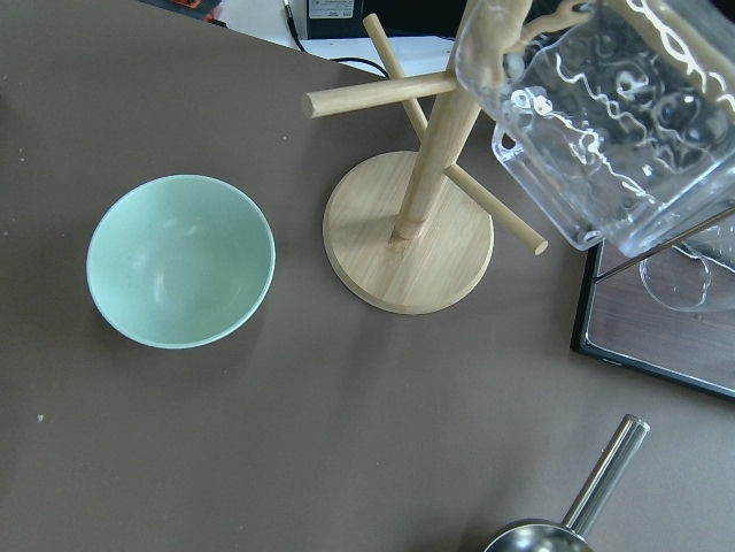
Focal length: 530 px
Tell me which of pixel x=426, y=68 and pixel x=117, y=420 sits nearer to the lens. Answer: Going with pixel x=117, y=420.
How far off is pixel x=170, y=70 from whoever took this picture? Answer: Roughly 49.7cm.
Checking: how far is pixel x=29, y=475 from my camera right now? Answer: The depth is 38.9cm.
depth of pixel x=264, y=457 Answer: Somewhere near 40.7cm.
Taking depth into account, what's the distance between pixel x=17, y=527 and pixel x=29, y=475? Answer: Around 3.5cm.
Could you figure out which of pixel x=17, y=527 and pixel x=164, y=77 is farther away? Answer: Pixel x=164, y=77 lies farther out.
